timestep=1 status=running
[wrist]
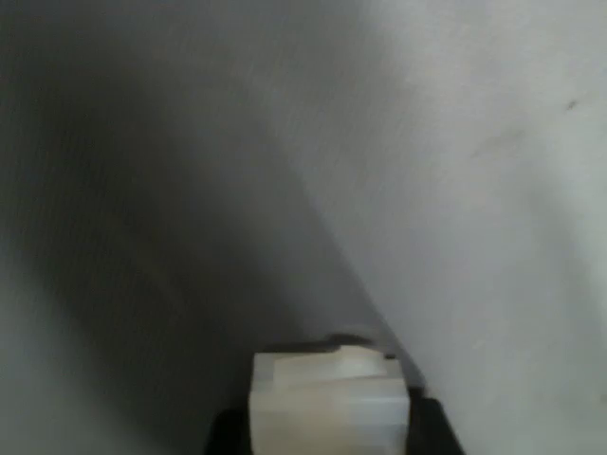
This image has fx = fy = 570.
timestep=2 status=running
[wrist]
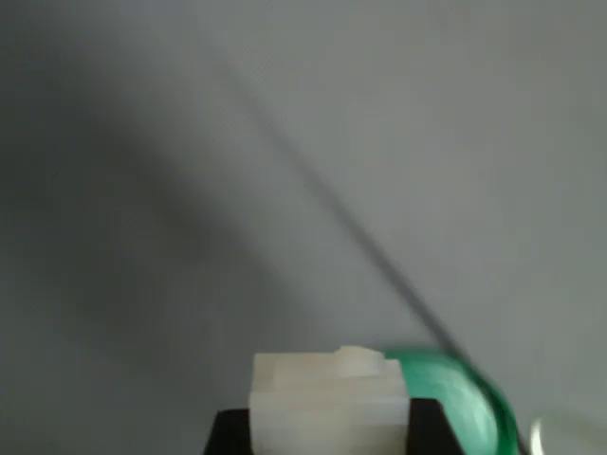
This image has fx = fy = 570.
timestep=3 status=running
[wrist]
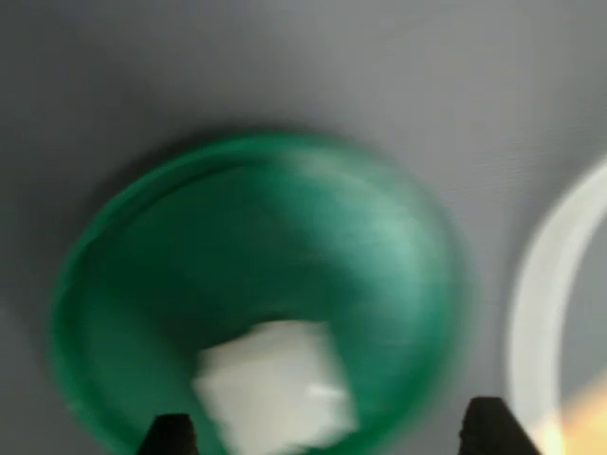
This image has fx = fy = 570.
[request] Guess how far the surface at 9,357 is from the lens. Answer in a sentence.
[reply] The depth is 12.9 centimeters.
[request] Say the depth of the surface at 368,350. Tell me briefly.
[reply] About 13.6 centimeters from the camera.
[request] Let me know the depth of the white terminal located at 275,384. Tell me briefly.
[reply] Maybe 13.7 centimeters.
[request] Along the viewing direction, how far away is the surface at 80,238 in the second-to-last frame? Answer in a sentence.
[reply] The camera is 16.9 centimeters from the surface at 80,238 in the second-to-last frame.
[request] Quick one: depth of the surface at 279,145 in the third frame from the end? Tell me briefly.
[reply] Looks like 8.8 centimeters.
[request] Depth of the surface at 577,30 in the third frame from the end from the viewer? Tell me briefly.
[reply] Somewhere near 8.4 centimeters.
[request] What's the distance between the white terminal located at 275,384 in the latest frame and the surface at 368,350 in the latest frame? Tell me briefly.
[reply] About 2.3 centimeters.
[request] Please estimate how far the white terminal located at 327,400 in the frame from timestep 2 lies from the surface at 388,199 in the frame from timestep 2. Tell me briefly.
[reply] 10.0 centimeters
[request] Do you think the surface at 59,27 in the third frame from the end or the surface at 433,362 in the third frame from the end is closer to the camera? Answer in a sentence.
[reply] The surface at 59,27 in the third frame from the end is nearer the lens.
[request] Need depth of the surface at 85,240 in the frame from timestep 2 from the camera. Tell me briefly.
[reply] Somewhere near 16.9 centimeters.
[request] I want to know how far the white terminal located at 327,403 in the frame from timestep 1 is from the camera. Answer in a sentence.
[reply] It's about 9.4 centimeters away.
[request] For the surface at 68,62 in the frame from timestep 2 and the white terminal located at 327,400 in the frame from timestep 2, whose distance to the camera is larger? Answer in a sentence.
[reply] The surface at 68,62 in the frame from timestep 2, it's more distant.
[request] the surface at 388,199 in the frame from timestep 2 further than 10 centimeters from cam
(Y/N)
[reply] Y
